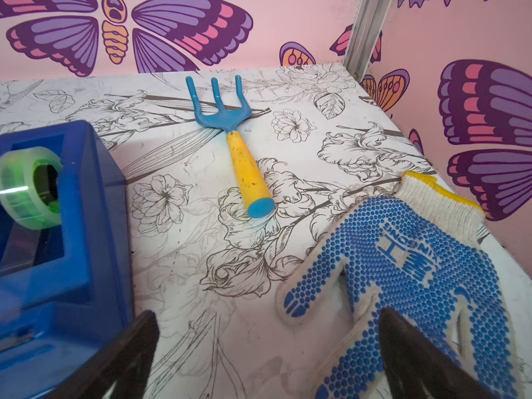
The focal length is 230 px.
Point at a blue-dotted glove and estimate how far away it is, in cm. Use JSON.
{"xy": [404, 245], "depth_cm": 19.0}
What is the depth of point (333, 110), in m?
0.313
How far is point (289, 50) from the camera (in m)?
0.401
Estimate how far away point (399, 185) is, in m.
0.231
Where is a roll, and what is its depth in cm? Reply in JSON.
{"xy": [26, 168], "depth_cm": 12.4}
